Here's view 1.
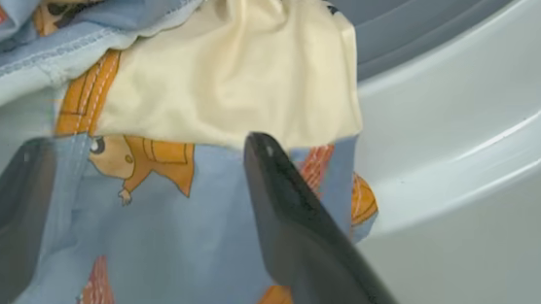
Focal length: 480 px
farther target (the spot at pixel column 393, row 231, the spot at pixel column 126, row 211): The spot at pixel column 393, row 231.
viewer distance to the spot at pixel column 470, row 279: 30.4 cm.
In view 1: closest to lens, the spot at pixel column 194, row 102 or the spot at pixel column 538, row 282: The spot at pixel column 194, row 102.
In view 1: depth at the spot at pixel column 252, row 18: 16.9 cm.
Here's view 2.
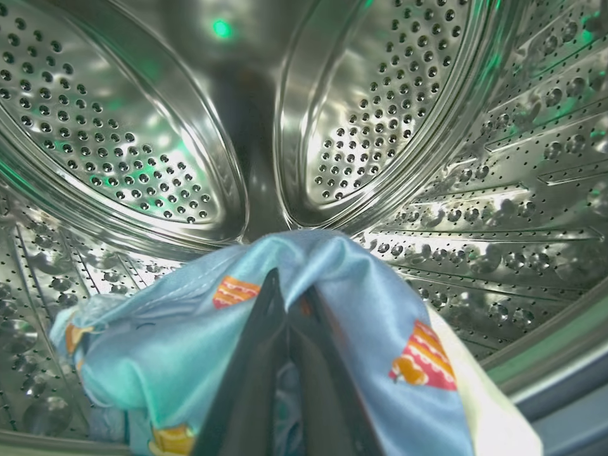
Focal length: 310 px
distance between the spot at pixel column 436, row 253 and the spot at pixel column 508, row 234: 6.5 cm.
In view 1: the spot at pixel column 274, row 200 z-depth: 8.9 cm.
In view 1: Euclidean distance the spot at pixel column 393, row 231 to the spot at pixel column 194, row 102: 12.8 cm.
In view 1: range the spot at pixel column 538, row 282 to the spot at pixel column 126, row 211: 26.5 cm.
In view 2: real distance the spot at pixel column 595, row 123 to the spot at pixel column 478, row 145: 9.6 cm.
